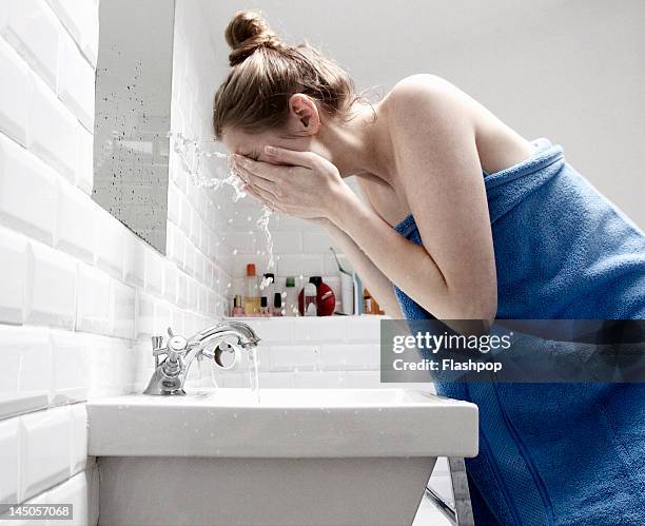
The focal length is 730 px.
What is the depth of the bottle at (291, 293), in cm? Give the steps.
Edges: (290, 276), (290, 316)
Real size ≈ 15.6 cm
Size in pixels = 316 - 276 = 40 px
Depth = focal length × real size / size in pixels = 730 × 15.6 / 40 = 284.7 cm
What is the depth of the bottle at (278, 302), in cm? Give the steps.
Edges: (276, 292), (277, 316)
Real size ≈ 9.3 cm
Size in pixels = √((277 - 276)² + (316 - 292)²) = 24 px
Depth = focal length × real size / size in pixels = 730 × 9.3 / 24 = 282.9 cm
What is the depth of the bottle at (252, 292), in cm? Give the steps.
Edges: (252, 262), (251, 316)
Real size ≈ 20.8 cm
Size in pixels = √((252 - 251)² + (316 - 262)²) = 54 px
Depth = focal length × real size / size in pixels = 730 × 20.8 / 54 = 281.2 cm
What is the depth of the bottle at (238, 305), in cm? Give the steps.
Edges: (236, 294), (238, 316)
Real size ≈ 8.4 cm
Size in pixels = √((238 - 236)² + (316 - 294)²) = 22 px
Depth = focal length × real size / size in pixels = 730 × 8.4 / 22 = 278.7 cm
